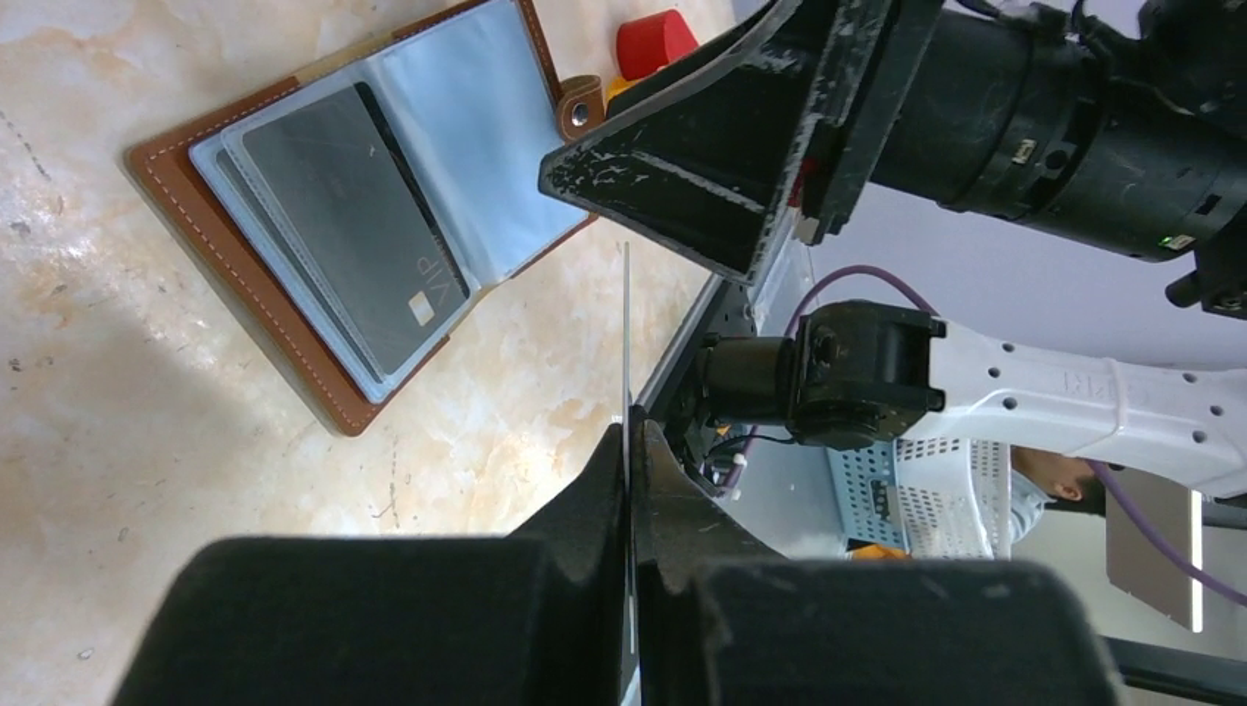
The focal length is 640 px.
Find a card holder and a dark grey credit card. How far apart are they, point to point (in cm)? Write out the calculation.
Card holder: at (349, 330), depth: about 20.5 cm
Dark grey credit card: at (327, 155), depth: about 19.7 cm
Gap across the image: about 5.5 cm
Depth gap = 20.5 - 19.7 = 0.8 cm
Total distance = sqrt(gap across the image^2 + depth gap^2) = sqrt(5.5^2 + 0.8^2) = 5.6 cm
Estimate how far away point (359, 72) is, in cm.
21.3
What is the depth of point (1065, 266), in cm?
58.6
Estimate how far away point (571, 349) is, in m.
0.334
